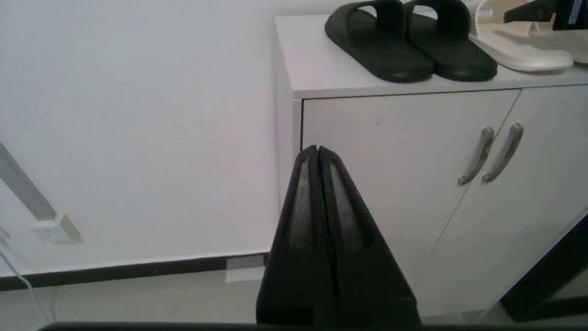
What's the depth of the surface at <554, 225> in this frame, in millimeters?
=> Roughly 589 millimeters from the viewpoint.
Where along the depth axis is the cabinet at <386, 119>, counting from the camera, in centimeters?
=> It's about 35.9 centimeters away.
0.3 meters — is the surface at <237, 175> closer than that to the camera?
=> No
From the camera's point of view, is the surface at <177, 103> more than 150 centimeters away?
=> No
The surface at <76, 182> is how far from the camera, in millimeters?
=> 740 millimeters from the camera.
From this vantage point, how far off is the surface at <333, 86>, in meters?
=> The surface at <333, 86> sits about 0.321 meters away.
